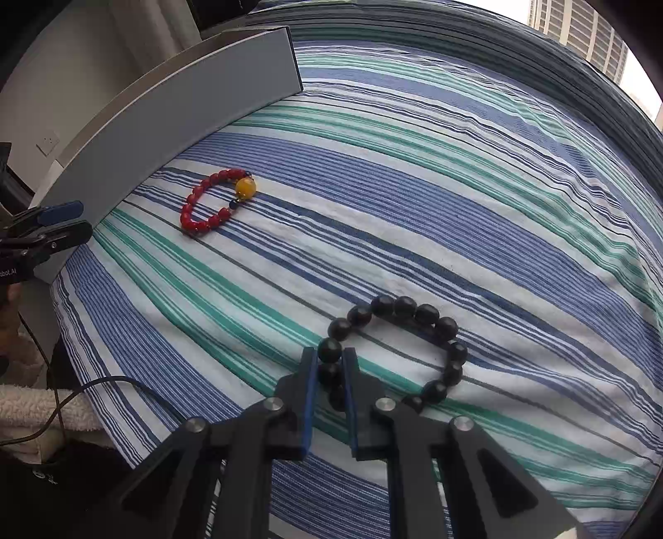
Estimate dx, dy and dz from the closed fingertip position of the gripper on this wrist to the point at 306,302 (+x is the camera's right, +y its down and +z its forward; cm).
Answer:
(-1.4, -2.7, 2.2)

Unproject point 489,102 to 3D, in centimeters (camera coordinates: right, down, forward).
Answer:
(21.2, -24.0, 21.7)

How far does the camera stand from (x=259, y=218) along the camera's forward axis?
0.181 meters

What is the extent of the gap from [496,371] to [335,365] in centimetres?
9.5

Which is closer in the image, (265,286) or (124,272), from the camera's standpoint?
(265,286)

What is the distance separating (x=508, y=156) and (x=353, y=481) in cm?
29.1

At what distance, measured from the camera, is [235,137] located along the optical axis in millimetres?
235

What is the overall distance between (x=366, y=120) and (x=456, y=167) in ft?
0.333

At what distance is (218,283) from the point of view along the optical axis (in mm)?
165

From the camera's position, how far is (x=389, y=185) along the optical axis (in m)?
0.177

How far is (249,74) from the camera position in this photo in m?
0.205

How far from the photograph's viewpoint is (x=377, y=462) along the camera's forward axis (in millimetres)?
112

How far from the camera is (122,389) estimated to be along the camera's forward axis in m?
0.144

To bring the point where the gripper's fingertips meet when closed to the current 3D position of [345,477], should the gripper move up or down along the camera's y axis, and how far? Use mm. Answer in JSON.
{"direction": "down", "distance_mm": 68}

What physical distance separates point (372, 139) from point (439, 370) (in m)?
0.195

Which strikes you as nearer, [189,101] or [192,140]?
[189,101]

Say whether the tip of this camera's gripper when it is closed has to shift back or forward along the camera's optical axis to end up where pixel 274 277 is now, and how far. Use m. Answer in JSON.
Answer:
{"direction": "forward", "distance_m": 0.032}

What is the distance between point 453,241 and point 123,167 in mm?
347

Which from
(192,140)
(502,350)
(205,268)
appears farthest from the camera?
(192,140)

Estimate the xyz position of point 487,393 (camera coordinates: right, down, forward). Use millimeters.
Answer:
(89, 60, 114)

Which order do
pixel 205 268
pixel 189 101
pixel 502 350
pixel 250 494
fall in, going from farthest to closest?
1. pixel 189 101
2. pixel 205 268
3. pixel 502 350
4. pixel 250 494

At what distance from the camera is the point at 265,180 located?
0.645 feet

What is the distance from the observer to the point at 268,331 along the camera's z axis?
0.146 metres

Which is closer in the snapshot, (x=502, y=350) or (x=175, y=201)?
(x=502, y=350)

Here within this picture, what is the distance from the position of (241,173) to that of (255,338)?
14.4 centimetres

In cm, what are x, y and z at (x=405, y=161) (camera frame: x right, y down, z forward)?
(6.3, -10.2, 18.5)

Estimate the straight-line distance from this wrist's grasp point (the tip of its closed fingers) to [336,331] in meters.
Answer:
0.014
